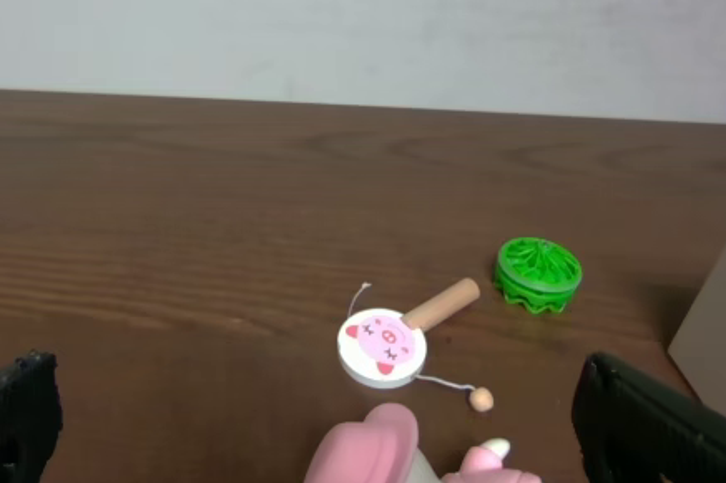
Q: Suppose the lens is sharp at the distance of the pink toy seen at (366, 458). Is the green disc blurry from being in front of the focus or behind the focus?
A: behind the focus
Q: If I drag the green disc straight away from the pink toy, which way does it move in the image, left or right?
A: right
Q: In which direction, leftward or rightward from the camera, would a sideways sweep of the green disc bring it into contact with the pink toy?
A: leftward
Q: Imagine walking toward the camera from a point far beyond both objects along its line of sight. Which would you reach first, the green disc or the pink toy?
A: the green disc
